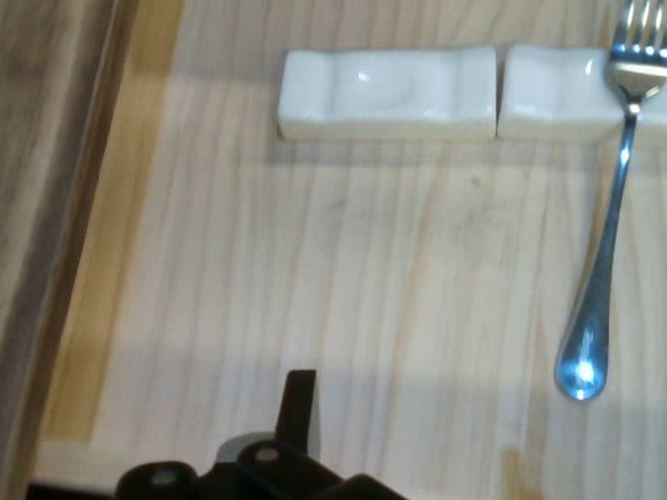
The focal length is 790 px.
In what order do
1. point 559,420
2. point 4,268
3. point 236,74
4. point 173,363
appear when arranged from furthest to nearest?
point 236,74
point 173,363
point 559,420
point 4,268

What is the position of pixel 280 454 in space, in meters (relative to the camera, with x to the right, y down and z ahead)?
(-0.008, 0.032, 0.127)

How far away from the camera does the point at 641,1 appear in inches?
14.21

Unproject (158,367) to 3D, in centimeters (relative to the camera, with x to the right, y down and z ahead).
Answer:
(-8.3, 5.6, 38.1)

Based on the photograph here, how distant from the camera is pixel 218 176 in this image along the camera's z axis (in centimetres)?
40.6

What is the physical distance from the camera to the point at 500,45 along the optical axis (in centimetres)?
40.0

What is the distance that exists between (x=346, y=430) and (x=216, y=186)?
0.138 meters

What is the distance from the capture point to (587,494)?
340 millimetres

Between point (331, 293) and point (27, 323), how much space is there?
145 mm

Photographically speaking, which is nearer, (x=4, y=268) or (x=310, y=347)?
(x=4, y=268)

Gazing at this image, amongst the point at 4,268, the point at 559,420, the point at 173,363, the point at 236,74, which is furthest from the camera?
the point at 236,74

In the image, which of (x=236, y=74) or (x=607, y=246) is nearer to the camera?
(x=607, y=246)

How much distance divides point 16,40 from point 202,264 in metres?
0.133

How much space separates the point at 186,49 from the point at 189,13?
0.021 metres

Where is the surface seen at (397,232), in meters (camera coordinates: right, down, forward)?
(0.031, -0.008, 0.383)

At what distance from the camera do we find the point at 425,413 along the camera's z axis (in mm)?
357

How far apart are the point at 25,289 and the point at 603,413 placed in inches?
9.49

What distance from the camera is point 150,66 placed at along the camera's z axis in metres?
0.427

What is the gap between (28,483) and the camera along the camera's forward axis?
0.277 m

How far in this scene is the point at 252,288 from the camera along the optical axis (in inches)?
15.20

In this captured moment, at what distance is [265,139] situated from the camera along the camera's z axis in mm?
407

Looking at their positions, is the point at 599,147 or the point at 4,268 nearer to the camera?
the point at 4,268

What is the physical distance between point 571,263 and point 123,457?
0.223 m
